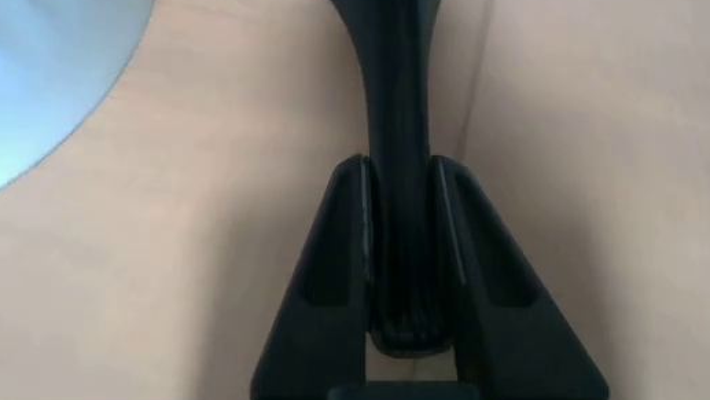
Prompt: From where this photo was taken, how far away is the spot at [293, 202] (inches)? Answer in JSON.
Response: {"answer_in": 6.2}

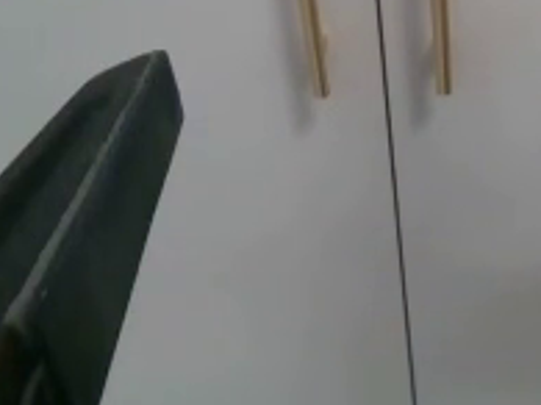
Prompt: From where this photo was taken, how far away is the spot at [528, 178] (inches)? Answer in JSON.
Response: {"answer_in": 25.6}

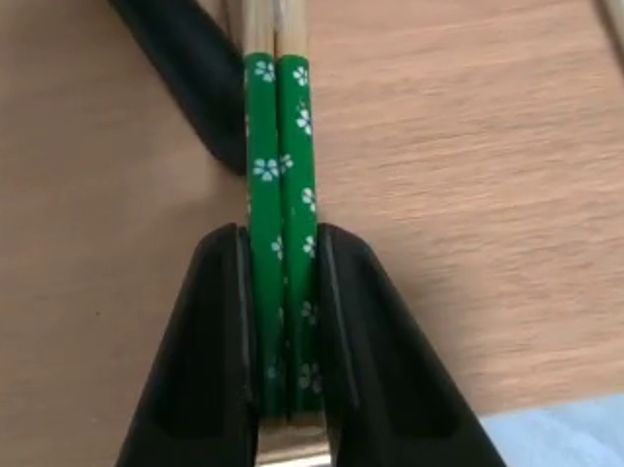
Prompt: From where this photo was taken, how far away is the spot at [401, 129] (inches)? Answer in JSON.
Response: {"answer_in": 7.1}

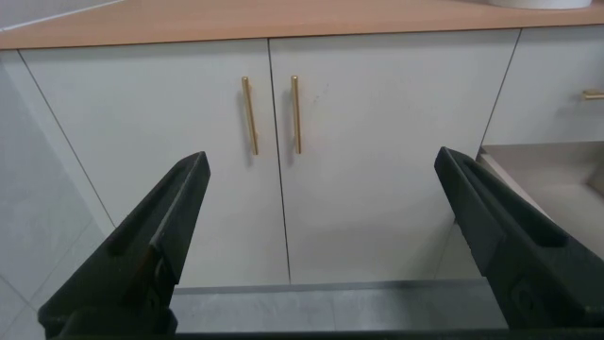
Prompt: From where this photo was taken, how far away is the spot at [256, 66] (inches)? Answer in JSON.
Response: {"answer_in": 19.9}

